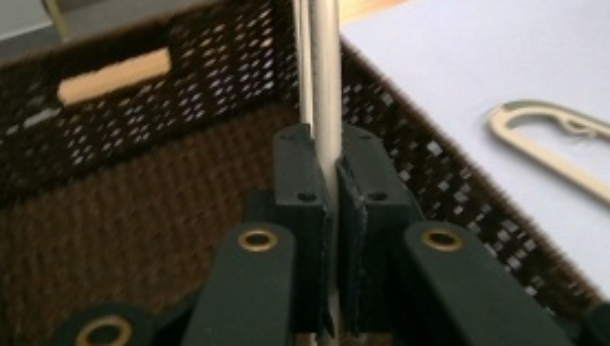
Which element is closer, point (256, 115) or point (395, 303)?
point (395, 303)

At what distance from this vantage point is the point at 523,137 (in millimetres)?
413

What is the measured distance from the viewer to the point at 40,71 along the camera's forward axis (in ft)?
0.964

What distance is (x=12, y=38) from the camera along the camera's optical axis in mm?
1286

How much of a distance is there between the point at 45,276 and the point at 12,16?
122.9 cm

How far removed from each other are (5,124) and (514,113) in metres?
0.402

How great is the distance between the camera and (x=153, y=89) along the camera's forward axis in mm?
352

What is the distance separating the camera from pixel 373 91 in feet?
0.948

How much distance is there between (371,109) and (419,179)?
2.07 inches

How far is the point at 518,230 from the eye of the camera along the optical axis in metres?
0.229

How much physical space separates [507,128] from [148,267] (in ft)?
1.018

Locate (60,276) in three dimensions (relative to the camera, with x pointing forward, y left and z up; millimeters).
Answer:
(321, 167, -71)

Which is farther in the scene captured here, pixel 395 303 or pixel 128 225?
pixel 128 225

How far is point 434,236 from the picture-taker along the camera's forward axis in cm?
7.7

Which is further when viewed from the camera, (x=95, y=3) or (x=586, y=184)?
(x=95, y=3)

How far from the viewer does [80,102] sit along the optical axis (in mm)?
327

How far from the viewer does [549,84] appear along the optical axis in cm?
46.7

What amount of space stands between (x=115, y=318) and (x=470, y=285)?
46 millimetres

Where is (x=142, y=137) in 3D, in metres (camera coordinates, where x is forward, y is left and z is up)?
(0.377, 0.132, 0.029)

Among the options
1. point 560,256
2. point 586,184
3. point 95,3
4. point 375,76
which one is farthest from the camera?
point 95,3

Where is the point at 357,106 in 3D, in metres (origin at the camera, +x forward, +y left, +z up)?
(0.312, -0.034, 0.043)

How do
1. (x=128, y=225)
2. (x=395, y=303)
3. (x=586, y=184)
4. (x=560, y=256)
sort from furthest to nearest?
1. (x=586, y=184)
2. (x=128, y=225)
3. (x=560, y=256)
4. (x=395, y=303)
